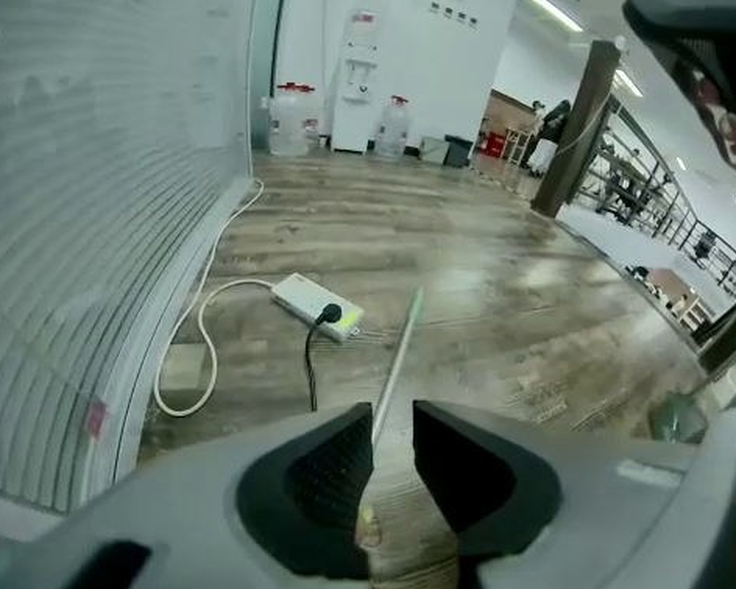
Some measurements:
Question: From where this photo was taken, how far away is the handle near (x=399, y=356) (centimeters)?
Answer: 44.2 cm.

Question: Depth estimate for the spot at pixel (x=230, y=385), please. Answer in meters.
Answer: 0.361 m.

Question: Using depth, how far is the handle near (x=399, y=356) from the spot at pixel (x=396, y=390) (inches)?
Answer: 2.8 in.

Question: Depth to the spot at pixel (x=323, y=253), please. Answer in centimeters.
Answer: 67.5 cm.

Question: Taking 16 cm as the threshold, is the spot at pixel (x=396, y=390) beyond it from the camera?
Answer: Yep.

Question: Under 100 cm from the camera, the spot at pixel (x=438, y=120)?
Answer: Nope.

